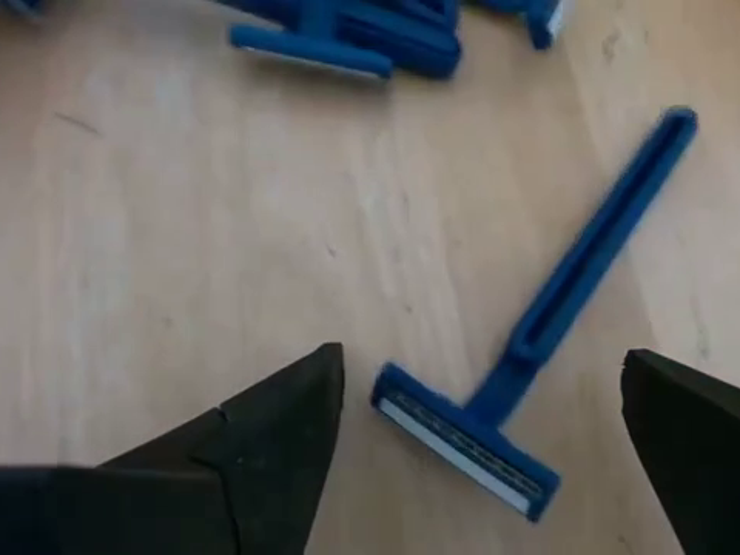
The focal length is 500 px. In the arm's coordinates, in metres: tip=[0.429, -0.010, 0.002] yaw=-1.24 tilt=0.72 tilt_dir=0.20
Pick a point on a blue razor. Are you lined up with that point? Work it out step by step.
Blue razor: pixel (551, 326)
Where the gripper would land if lowered straight down: (474, 366)
Offset right in the image ~ 0.018 m
Offset up in the image ~ 0.009 m
Image right, in the arm's axes = (cos(yaw), sin(yaw)) = (cos(-1.24), sin(-1.24)) = (0.325, -0.946)
Image up, in the arm's axes = (-sin(yaw), cos(yaw)) = (0.946, 0.325)
Move = offset right * image right + offset up * image up = 0.018 * (0.325, -0.946) + 0.009 * (0.946, 0.325) = (0.014, -0.014) m
Target = tip + move = (0.429, -0.010) + (0.014, -0.014) = (0.443, -0.024) m
Length of the move = sqrt(0.014**2 + (-0.014)**2) = 0.01980 m
Lined up (within 0.02 m)? 0.01980 < 0.02, so yes
